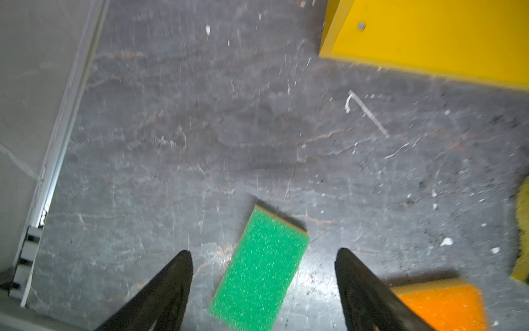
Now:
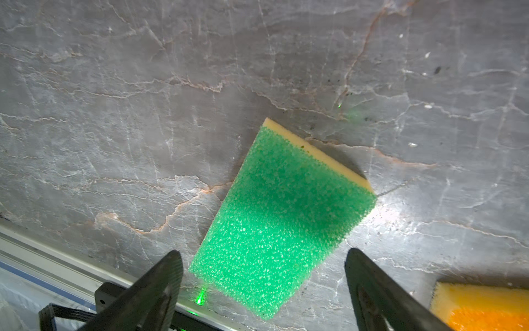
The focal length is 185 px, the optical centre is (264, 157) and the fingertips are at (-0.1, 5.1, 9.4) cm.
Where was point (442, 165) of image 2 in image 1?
[336, 220]
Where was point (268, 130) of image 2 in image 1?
[257, 210]
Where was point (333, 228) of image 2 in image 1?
[294, 258]
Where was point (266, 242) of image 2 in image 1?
[259, 275]
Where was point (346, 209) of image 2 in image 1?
[298, 245]
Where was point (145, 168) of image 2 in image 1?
[181, 241]
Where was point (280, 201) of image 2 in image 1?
[266, 246]
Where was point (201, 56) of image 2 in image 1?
[224, 178]
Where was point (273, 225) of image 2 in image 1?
[263, 262]
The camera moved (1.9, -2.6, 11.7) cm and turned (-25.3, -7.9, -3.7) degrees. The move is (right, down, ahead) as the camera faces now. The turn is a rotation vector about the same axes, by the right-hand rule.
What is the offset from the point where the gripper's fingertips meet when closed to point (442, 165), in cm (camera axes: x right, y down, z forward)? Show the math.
In image 1: (336, 220)
Lens distortion: small
Without the rotation = (336, 220) rotated by (25.3, 7.9, 3.7) degrees = (361, 142)
Parallax in x = 361 − 442 = -81 px
Pixels from centre = 361 − 264 = 97 px
Depth = (focal length × move right − pixels from centre × move ahead) ÷ parallax = (185 × 1.9 − 97 × 11.7) ÷ (-81) = (351.5 − 1134.9) ÷ (-81) = -783.4 ÷ (-81) = 9.7 cm
Right of the camera = (x − centre x) × depth ÷ focal length = (442 − 264) × 9.7 ÷ 185 = 9.3 cm
Down from the camera = (y − centre y) × depth ÷ focal length = (165 − 157) × 9.7 ÷ 185 = 0.4 cm
From the fingertips = (right, down, depth) − fingertips = (9.3, 0.4, 9.7) − (-0.1, 5.1, 9.4) = (9.4, -4.7, 0.3) cm
Would the fingertips close on that exact spot? no
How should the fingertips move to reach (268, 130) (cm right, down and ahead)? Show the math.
In image 1: (257, 210)
Lens distortion: small
Without the rotation = (257, 210) rotated by (25.3, 7.9, 3.7) degrees = (282, 127)
Parallax in x = 282 − 268 = 14 px
Pixels from centre = 282 − 264 = 18 px
Depth = (focal length × move right − pixels from centre × move ahead) ÷ parallax = (185 × 1.9 − 18 × 11.7) ÷ 14 = (351.5 − 210.6) ÷ 14 = 140.9 ÷ 14 = 10.1 cm
Right of the camera = (x − centre x) × depth ÷ focal length = (268 − 264) × 10.1 ÷ 185 = 0.2 cm
Down from the camera = (y − centre y) × depth ÷ focal length = (130 − 157) × 10.1 ÷ 185 = -1.5 cm
From the fingertips = (right, down, depth) − fingertips = (0.2, -1.5, 10.1) − (-0.1, 5.1, 9.4) = (0.3, -6.6, 0.7) cm
Would the fingertips close on that exact spot? no
